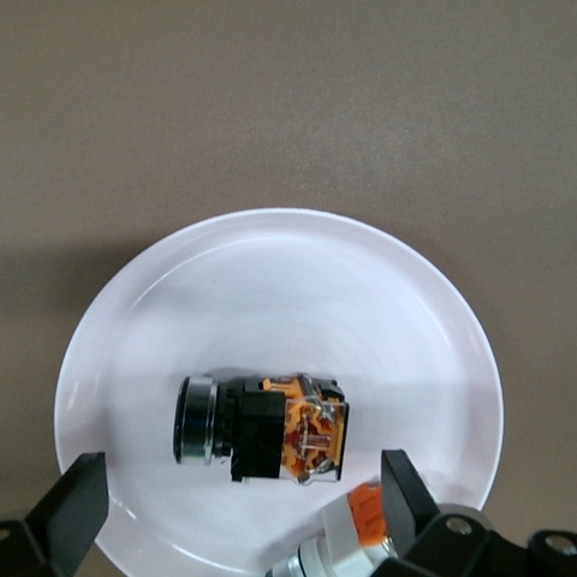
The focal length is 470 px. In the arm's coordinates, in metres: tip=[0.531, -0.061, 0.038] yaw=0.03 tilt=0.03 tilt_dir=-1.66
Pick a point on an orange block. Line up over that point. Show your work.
Orange block: pixel (262, 428)
Where the gripper would land: (245, 441)
Offset right in the picture ≈ 0.006 m
Offset up in the picture ≈ 0.005 m
Picture right, in the arm's axes = (cos(yaw), sin(yaw)) = (cos(0.03), sin(0.03)) = (1.000, 0.030)
Picture up, in the arm's axes = (-sin(yaw), cos(yaw)) = (-0.030, 1.000)
Move = offset right × picture right + offset up × picture up = 0.006 × (1.000, 0.030) + 0.005 × (-0.030, 1.000) = (0.006, 0.005) m
New position = tip + move = (0.531, -0.061) + (0.006, 0.005) = (0.537, -0.056) m
Distance to move = √(0.006² + 0.005²) = 0.008 m
Lined up already (within 0.02 m)? 0.008 < 0.02, so yes
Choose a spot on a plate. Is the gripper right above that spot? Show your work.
Plate: pixel (284, 277)
Where the gripper would land: (245, 441)
Offset right in the picture ≈ 0.016 m
Offset up in the picture ≈ 0.061 m
Picture right, in the arm's axes = (cos(yaw), sin(yaw)) = (cos(0.03), sin(0.03)) = (1.000, 0.030)
Picture up, in the arm's axes = (-sin(yaw), cos(yaw)) = (-0.030, 1.000)
Move = offset right × picture right + offset up × picture up = 0.016 × (1.000, 0.030) + 0.061 × (-0.030, 1.000) = (0.014, 0.061) m
New position = tip + move = (0.531, -0.061) + (0.014, 0.061) = (0.545, 0.000) m
Distance to move = √(0.014² + 0.061²) = 0.063 m
Lined up (within 0.02 m)? 0.063 ≥ 0.02, so no
